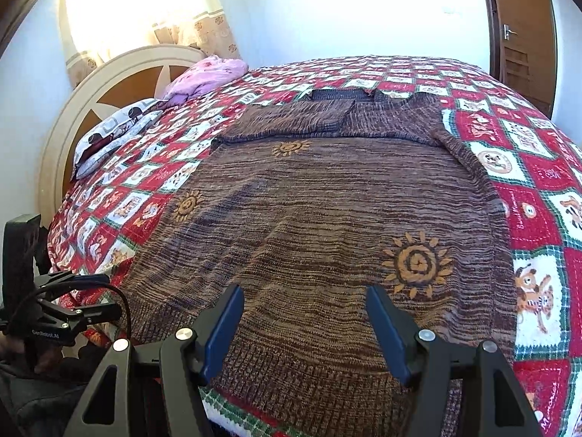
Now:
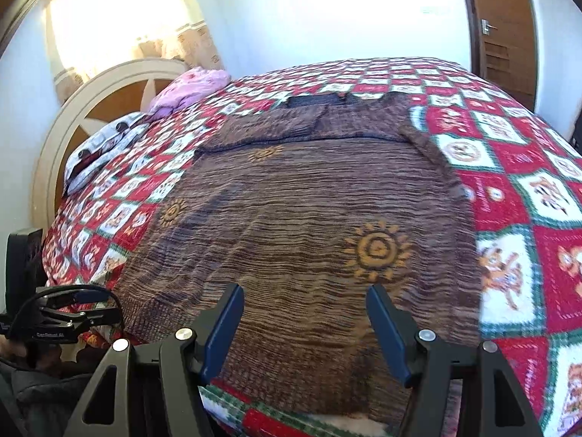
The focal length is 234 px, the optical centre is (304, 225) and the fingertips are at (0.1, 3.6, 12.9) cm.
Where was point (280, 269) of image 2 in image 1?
[311, 279]
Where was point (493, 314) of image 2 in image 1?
[525, 336]
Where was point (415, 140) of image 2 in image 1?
[450, 146]
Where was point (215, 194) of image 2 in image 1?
[236, 189]
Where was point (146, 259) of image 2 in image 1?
[157, 255]
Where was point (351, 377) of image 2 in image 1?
[391, 402]
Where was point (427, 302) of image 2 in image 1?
[466, 323]
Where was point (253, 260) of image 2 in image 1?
[281, 267]
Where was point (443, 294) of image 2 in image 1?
[481, 315]
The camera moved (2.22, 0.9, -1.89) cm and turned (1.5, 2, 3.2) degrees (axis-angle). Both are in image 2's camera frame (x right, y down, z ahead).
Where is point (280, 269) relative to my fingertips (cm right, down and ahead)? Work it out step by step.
In image 1: (311, 279)
Lens distortion: small
Corrected for the turn = (311, 279) rotated by (-1.5, -2, -3.2) degrees = (306, 285)
Shift in x = 306 - 280 = 26 px
Pixels from centre = 306 - 304 = 2 px
Depth = (focal length * move right - pixels from centre * move ahead) / shift = (234 * 2.22 - 2 * (-1.89)) / 26 = (519.48 - (-3.78)) / 26 = 523.26 / 26 = 20.1 cm
Right of the camera = (x - centre x) * depth / focal length = (280 - 304) * 20.1 / 234 = -2.1 cm
Down from the camera = (y - centre y) * depth / focal length = (269 - 225) * 20.1 / 234 = 3.8 cm
From the fingertips = (right, down, depth) - fingertips = (-2.1, 3.8, 20.1) - (0.1, 3.6, 12.9) = (-2.2, 0.2, 7.2) cm
Between the fingers? no
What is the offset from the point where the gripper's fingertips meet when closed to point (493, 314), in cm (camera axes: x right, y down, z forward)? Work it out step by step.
In image 1: (525, 336)
Lens distortion: too large to triangulate
Estimated depth ~ 11.3 cm
Right of the camera ~ 13.0 cm
Down from the camera ~ 6.1 cm
From the fingertips = (right, down, depth) - fingertips = (13.0, 6.1, 11.3) - (0.1, 3.6, 12.9) = (12.9, 2.5, -1.6) cm
Between the fingers? no
